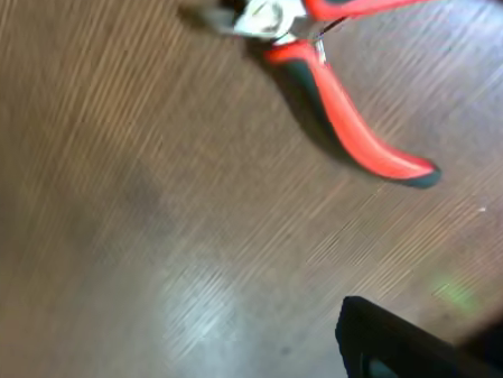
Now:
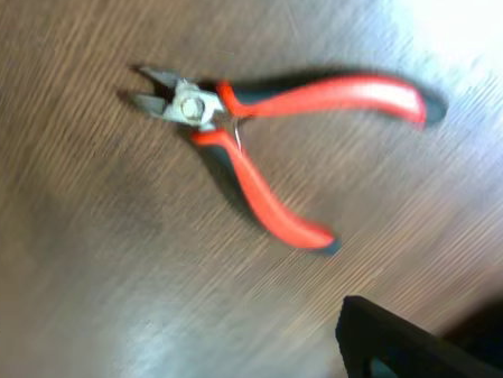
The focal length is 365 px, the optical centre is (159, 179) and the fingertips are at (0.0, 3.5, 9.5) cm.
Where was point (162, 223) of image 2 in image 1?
[230, 162]
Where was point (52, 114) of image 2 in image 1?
[107, 43]
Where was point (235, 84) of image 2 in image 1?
out of view
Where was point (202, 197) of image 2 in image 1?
[275, 130]
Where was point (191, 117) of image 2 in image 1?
[265, 28]
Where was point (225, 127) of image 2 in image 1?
[307, 37]
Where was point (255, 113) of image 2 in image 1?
[346, 14]
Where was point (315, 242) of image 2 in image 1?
[409, 173]
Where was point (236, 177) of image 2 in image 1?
[318, 98]
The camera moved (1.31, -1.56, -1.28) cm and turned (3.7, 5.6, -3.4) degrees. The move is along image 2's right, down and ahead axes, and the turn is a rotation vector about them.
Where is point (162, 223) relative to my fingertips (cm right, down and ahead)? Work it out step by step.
Same point in image 1: (230, 162)
Lens distortion: small
Without the rotation = (230, 162) rotated by (-3.7, -5.6, 3.4) degrees = (194, 189)
Shift in y = 189 - 223 = -34 px
Pixels from centre = 189 - 179 = 10 px
Depth = (focal length · move down - pixels from centre · move ahead) / shift = (365 · (-1.56) - 10 · (-1.28)) / (-34) = (-569.4 - (-12.8)) / (-34) = -556.6 / (-34) = 16.4 cm
Right of the camera = (x - centre x) · depth / focal length = (162 - 159) · 16.4 / 365 = 0.1 cm
Down from the camera = (y - centre y) · depth / focal length = (223 - 179) · 16.4 / 365 = 2.0 cm
Offset = (right, down, depth) - fingertips = (0.1, 2.0, 16.4) - (0.0, 3.5, 9.5) = (0.1, -1.5, 6.9) cm
Would closing now pinch that exact spot? no
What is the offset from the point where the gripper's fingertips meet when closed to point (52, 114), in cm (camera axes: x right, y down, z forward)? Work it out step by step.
Same point in image 1: (107, 43)
Lens distortion: small
Without the rotation = (107, 43) rotated by (-3.7, -5.6, 3.4) degrees = (79, 63)
Shift in y = 63 - 114 = -51 px
Pixels from centre = 63 - 179 = -116 px
Depth = (focal length · move down - pixels from centre · move ahead) / shift = (365 · (-1.56) - (-116) · (-1.28)) / (-51) = (-569.4 - 148.48) / (-51) = -717.88 / (-51) = 14.1 cm
Right of the camera = (x - centre x) · depth / focal length = (52 - 159) · 14.1 / 365 = -4.1 cm
Down from the camera = (y - centre y) · depth / focal length = (114 - 179) · 14.1 / 365 = -2.5 cm
Offset = (right, down, depth) - fingertips = (-4.1, -2.5, 14.1) - (0.0, 3.5, 9.5) = (-4.1, -6.0, 4.6) cm
Would closing now pinch that exact spot? no
